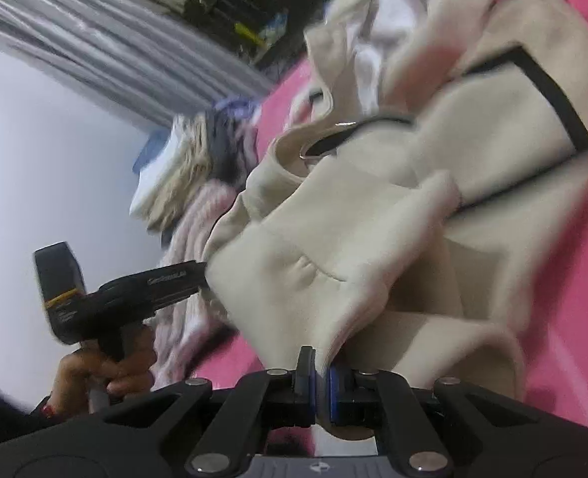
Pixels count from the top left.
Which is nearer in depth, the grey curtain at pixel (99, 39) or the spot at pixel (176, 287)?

the spot at pixel (176, 287)

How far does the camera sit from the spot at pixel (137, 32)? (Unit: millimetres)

1511 mm

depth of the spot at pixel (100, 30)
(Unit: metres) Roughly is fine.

1.47 m

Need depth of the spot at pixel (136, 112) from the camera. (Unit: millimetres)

1802 mm

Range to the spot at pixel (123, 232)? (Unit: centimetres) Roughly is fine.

160 cm

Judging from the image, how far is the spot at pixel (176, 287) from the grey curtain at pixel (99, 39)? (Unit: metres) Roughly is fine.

1.84 m

